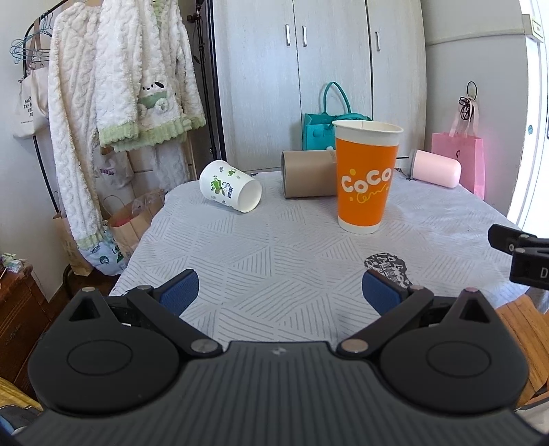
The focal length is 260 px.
Seen from the camera, pixel (x=434, y=83) lies at a depth of 1.019m.
Measured point to point, pixel (x=167, y=229) and pixel (x=485, y=284) are 0.419m apart.
Looking through the camera, pixel (x=485, y=284) is about 0.206m away.
The distance between the camera and pixel (x=438, y=213) comes out to 0.354m.
The camera sees pixel (x=161, y=263) at a depth of 0.280m.
